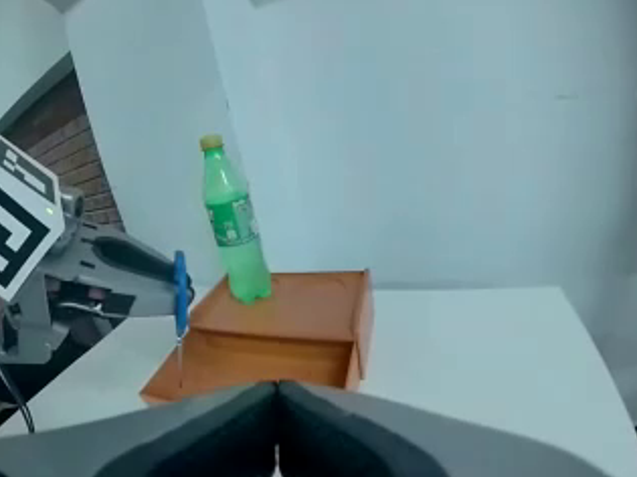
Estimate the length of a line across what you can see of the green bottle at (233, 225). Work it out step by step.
Physical size ≈ 23.2 cm
Edges: (211, 136), (252, 299)
Size in pixels = √((252 − 211)² + (299 − 136)²) = 168 px
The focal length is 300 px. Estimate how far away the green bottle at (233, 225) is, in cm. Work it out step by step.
Distance = focal length × physical size ÷ size in pixels = 300 × 23.2 ÷ 168 = 41.4 cm
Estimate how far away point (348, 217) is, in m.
0.681
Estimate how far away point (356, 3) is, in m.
0.491
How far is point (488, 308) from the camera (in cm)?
39.6
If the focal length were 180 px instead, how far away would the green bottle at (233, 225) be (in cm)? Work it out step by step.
Distance = focal length × physical size ÷ size in pixels = 180 × 23.2 ÷ 168 = 24.9 cm
